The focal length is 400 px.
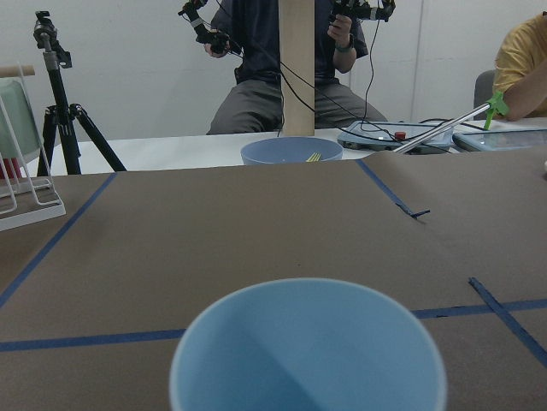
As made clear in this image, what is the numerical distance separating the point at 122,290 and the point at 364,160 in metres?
0.444

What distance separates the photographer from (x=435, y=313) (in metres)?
0.304

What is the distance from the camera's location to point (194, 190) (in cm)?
56.6

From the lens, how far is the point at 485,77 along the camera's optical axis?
1.729 m

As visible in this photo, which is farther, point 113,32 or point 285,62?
point 113,32

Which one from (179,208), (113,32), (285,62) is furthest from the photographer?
(113,32)

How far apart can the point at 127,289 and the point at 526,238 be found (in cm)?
39.1

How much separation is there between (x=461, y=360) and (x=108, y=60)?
2443 millimetres

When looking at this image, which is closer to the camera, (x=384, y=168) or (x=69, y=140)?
(x=384, y=168)

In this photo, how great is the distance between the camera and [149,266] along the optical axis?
38.2 cm

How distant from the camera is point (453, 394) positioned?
0.777 feet

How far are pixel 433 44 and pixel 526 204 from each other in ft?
7.556

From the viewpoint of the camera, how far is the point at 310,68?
117.6 cm

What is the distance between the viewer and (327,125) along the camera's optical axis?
4.732 feet

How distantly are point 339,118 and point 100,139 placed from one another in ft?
2.978

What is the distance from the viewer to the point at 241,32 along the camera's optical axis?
165.9 cm

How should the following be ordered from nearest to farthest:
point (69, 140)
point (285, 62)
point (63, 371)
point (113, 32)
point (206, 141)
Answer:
point (63, 371) < point (69, 140) < point (285, 62) < point (206, 141) < point (113, 32)

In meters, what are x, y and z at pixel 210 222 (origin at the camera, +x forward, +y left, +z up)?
(0.469, 0.075, -0.017)

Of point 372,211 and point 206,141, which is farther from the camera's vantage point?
point 206,141

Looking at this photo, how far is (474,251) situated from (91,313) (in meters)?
0.350

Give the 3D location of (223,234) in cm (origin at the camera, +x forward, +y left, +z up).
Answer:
(44.0, 5.6, -2.9)

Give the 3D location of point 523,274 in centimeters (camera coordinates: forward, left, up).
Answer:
(34.6, -21.8, -5.8)

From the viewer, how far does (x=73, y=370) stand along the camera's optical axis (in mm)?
265
